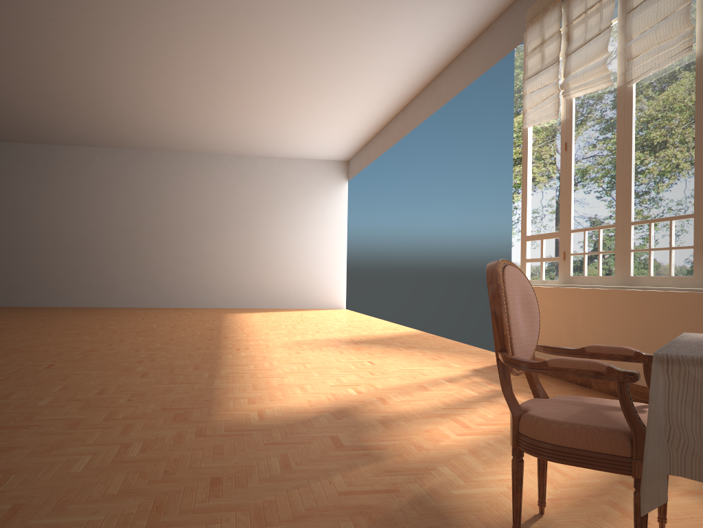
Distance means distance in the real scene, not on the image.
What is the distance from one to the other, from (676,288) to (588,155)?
1562 mm

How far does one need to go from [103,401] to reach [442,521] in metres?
2.76

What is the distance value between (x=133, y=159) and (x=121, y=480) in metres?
14.2

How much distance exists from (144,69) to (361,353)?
578cm

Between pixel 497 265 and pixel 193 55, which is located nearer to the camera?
pixel 497 265

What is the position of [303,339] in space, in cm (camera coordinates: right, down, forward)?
(-65, 93, 824)

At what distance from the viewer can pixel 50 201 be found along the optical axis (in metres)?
15.0

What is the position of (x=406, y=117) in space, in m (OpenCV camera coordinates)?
(1.00, -2.79, 11.03)

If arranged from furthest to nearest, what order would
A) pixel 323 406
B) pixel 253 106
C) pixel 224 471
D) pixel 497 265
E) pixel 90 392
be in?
pixel 253 106, pixel 90 392, pixel 323 406, pixel 224 471, pixel 497 265

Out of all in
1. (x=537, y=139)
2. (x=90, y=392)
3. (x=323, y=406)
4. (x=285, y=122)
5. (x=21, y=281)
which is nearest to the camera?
(x=323, y=406)

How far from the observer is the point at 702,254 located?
3927 mm

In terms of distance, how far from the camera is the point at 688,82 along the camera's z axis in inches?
161

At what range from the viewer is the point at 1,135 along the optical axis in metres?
14.1

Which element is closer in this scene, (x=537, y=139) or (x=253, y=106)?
(x=537, y=139)

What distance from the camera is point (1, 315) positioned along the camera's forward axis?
11.7 meters

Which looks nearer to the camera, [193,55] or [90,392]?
[90,392]

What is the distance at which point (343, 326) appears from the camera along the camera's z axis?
10.5 meters

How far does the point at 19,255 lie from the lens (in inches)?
585

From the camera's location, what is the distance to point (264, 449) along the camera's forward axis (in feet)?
9.87

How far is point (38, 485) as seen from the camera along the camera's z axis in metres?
2.45

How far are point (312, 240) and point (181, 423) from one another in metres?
12.9

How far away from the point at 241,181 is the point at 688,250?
43.0 ft

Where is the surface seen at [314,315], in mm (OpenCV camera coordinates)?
(-821, 978, 13612)
